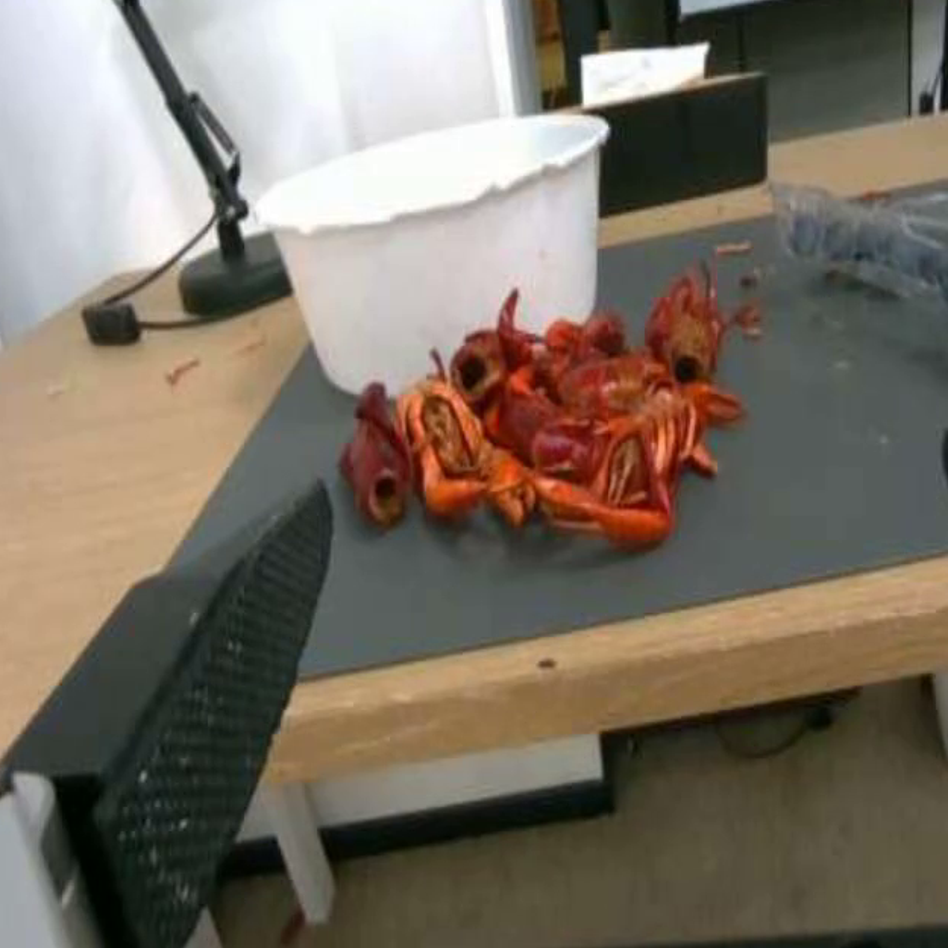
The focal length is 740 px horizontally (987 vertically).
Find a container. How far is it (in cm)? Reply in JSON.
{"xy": [407, 237], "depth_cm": 39.5}
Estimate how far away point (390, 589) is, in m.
0.303
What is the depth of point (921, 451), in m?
0.315
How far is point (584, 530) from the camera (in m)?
0.291
